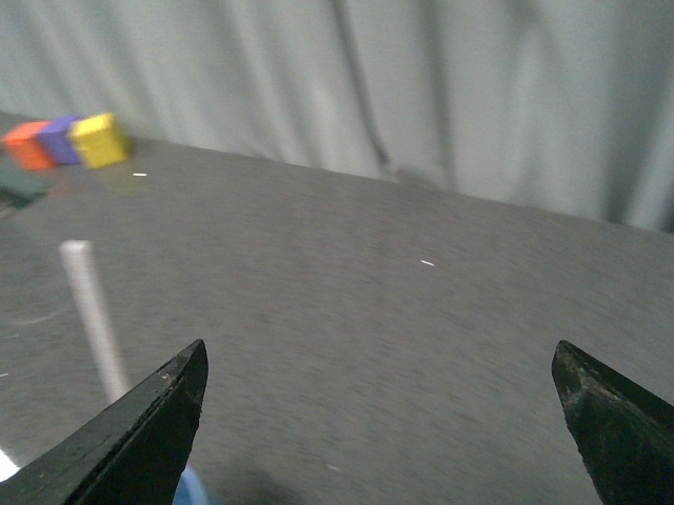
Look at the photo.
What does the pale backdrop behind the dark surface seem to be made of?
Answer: It seems to be made of fabric, hanging in soft folds.
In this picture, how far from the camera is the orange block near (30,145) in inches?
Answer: 28.3 inches.
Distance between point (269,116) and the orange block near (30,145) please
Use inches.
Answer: 17.9 inches.
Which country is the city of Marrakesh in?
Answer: Marrakesh is in Morocco.
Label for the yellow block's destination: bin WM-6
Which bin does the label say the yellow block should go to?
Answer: Bin WM-6
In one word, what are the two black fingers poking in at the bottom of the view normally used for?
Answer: Gripping
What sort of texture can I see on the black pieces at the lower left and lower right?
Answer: Fine parallel ridges
